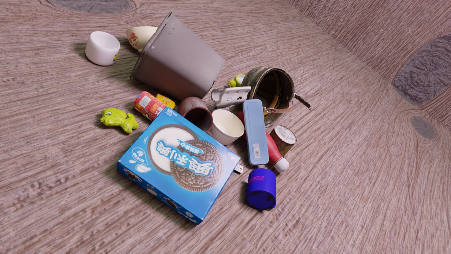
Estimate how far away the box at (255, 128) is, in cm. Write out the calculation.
Edge pixels: (251, 99), (259, 164)
Physical size parallel to the image plane ≈ 20.8 cm
Size in pixels = √((259 - 251)² + (164 - 99)²) = 65 px
Focal length ≈ 320 px
Distance = focal length × physical size / size in pixels = 320 × 20.8 / 65 = 102.4 cm
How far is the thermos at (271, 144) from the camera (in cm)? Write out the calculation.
Edge pixels: (241, 110), (284, 170)
Physical size parallel to the image plane ≈ 24.0 cm
Size in pixels = √((284 - 241)² + (170 - 110)²) = 74 px
Distance = focal length × physical size / size in pixels = 320 × 24.0 / 74 = 103.8 cm
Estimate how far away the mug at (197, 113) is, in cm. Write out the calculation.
Edge pixels: (180, 102), (212, 125)
Physical size parallel to the image plane ≈ 11.4 cm
Size in pixels = √((212 - 180)² + (125 - 102)²) = 39 px
Distance = focal length × physical size / size in pixels = 320 × 11.4 / 39 = 93.5 cm
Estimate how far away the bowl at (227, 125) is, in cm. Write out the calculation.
Edge pixels: (225, 110), (225, 145)
Physical size parallel to the image plane ≈ 11.0 cm
Size in pixels = 145 - 110 = 35 px
Distance = focal length × physical size / size in pixels = 320 × 11.0 / 35 = 100.6 cm
